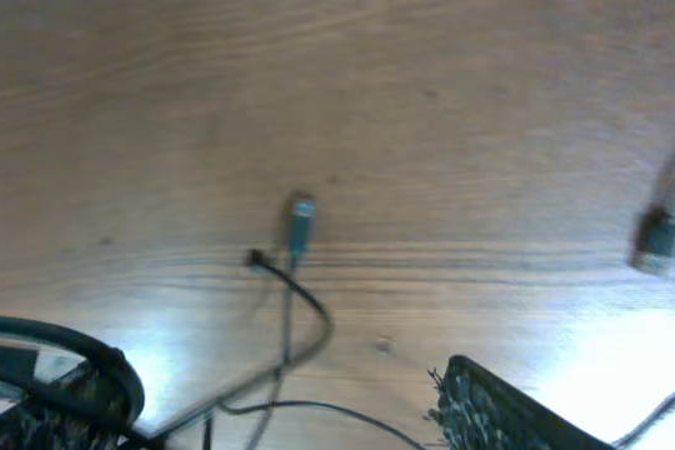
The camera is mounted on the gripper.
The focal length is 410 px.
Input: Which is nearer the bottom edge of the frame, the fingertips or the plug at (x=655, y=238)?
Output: the fingertips
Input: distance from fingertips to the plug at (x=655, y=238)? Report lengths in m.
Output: approx. 0.241 meters
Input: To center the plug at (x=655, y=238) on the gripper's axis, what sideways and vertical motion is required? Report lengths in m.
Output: right 0.201 meters / down 0.029 meters
